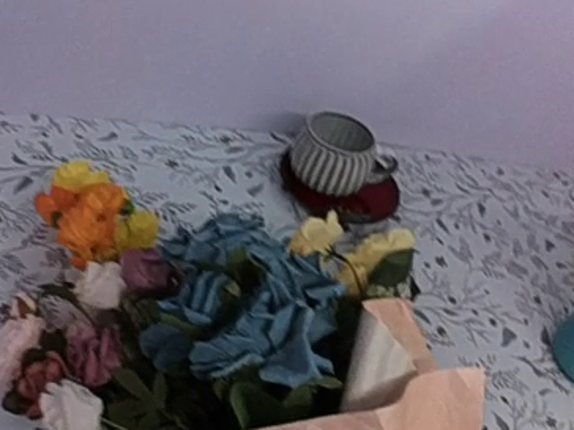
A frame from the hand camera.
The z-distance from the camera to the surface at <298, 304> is 35.2 cm.
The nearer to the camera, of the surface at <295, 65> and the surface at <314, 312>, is the surface at <314, 312>.
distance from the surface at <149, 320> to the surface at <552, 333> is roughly 47.4 cm
